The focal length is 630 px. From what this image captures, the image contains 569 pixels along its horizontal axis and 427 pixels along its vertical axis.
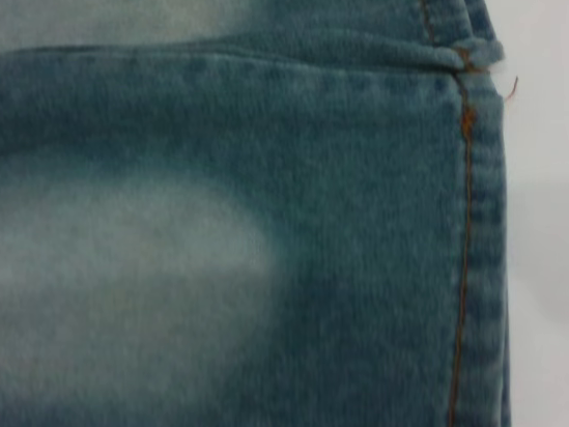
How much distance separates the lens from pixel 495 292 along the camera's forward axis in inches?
8.32

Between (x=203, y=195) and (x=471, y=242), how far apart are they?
101 millimetres

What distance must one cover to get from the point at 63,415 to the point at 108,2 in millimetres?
183

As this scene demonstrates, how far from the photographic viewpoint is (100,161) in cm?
25.4

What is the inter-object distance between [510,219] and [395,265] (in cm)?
4.5

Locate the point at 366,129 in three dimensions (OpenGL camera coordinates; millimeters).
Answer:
(31, 32, -235)

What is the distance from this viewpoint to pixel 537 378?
20.5 cm

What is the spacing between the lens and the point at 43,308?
241mm

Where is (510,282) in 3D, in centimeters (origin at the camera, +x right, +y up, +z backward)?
(7.8, -2.4, -21.7)

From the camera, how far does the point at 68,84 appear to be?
236 millimetres

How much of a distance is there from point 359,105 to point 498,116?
0.166 feet

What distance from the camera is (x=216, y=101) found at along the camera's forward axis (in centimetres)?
23.3

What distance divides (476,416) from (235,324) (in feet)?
0.28

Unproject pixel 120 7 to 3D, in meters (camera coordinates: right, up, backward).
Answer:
(-0.075, 0.095, -0.291)

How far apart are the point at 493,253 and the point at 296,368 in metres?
0.08

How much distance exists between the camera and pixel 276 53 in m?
0.23

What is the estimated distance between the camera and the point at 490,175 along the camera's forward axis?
0.23 m

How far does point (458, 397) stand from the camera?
203 millimetres
